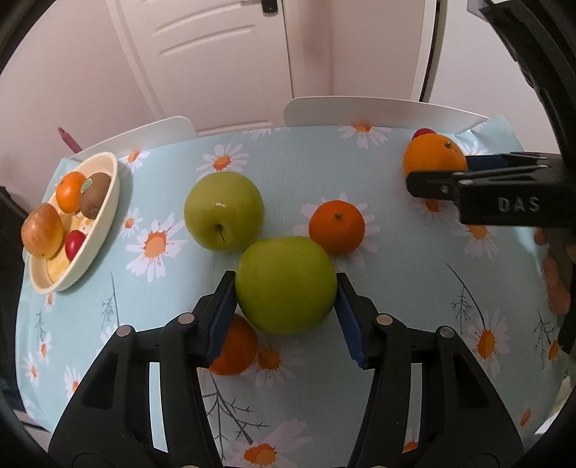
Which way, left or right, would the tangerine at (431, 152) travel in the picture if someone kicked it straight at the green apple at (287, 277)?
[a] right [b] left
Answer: [b] left
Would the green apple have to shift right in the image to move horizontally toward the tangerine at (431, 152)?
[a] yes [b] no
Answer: [a] yes
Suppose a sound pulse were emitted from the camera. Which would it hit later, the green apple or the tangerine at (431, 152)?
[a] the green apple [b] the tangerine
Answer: [b] the tangerine
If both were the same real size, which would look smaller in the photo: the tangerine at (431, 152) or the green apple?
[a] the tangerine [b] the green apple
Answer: [a] the tangerine
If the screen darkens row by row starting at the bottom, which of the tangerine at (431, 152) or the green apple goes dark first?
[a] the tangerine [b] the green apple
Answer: [b] the green apple
